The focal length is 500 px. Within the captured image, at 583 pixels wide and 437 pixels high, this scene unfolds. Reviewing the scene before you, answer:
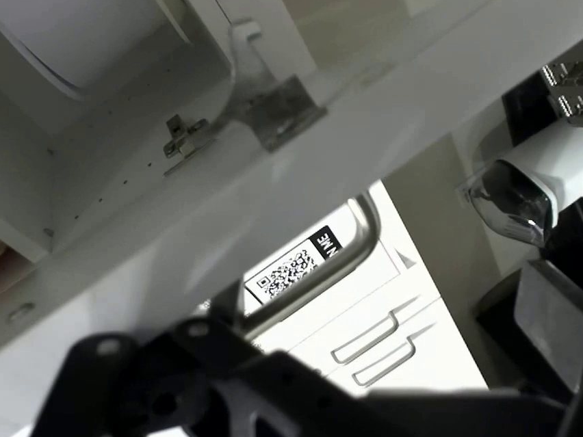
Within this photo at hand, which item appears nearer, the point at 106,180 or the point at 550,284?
the point at 550,284

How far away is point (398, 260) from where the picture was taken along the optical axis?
669mm

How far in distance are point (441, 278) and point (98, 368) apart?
51.02 inches

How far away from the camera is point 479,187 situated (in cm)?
108.5

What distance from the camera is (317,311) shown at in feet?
2.163

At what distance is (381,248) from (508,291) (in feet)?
3.135

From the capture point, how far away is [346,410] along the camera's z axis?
0.270 ft

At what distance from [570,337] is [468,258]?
1.242 meters

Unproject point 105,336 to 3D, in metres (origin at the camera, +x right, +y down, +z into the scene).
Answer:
(-0.040, 0.025, 0.107)

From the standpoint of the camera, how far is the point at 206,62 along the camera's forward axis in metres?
0.601

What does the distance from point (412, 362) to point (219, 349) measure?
29.90 inches

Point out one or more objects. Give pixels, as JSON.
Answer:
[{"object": "door", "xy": [434, 97]}]

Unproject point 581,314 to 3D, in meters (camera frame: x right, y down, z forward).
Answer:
(0.073, 0.024, 0.127)

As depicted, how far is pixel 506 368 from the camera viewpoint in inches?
59.34

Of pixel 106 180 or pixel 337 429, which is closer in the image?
pixel 337 429

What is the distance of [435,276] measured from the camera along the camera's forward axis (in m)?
1.304

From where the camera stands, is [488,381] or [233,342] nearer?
[233,342]

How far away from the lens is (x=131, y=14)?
0.451 meters
